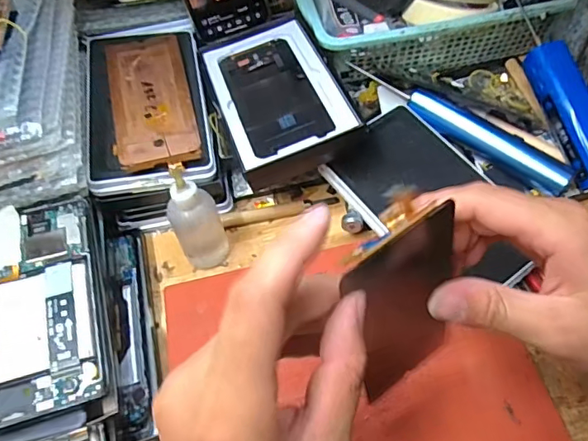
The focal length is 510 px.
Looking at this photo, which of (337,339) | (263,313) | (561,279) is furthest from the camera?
(561,279)

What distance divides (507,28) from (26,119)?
42.3 centimetres

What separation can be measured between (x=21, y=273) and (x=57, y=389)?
90 mm

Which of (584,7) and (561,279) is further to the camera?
(584,7)

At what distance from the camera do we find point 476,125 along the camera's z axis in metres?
0.43

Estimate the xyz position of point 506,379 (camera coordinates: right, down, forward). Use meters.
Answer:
(0.148, 0.110, 0.342)

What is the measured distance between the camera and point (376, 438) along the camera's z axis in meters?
0.33

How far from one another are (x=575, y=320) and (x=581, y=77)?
27.8cm

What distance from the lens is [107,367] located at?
334 millimetres

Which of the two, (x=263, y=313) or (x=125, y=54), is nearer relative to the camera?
(x=263, y=313)

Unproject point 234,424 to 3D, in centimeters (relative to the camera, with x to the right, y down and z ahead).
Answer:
(-1.9, 6.8, 16.9)

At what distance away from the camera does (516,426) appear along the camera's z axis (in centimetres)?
32.7

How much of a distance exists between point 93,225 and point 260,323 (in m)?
0.26

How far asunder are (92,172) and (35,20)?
124 mm

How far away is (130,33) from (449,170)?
325 mm

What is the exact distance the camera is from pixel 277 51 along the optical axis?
461 mm

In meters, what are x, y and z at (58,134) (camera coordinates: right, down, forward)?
(-0.165, -0.061, 0.372)

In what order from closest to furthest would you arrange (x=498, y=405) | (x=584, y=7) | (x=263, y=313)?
1. (x=263, y=313)
2. (x=498, y=405)
3. (x=584, y=7)

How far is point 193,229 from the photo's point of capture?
1.296ft

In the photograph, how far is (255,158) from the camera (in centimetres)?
39.0

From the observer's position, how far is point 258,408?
0.17 m

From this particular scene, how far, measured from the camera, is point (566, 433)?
1.058 ft

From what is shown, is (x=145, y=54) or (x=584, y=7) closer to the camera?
(x=584, y=7)
